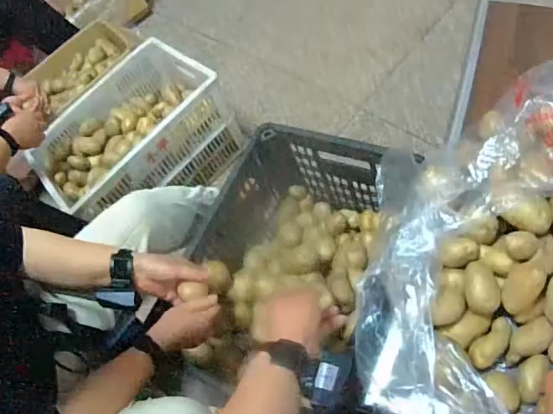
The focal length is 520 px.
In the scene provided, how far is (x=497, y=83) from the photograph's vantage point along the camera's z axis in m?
0.897

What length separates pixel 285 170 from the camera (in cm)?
110.0

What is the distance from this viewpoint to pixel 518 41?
0.930 metres

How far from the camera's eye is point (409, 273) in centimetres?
68.4

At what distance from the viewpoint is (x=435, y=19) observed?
4.514 ft

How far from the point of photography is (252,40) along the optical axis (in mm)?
1532

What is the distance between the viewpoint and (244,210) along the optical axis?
1.039 meters

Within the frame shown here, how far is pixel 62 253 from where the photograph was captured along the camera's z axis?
0.754 meters

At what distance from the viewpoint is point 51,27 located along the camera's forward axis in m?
1.566
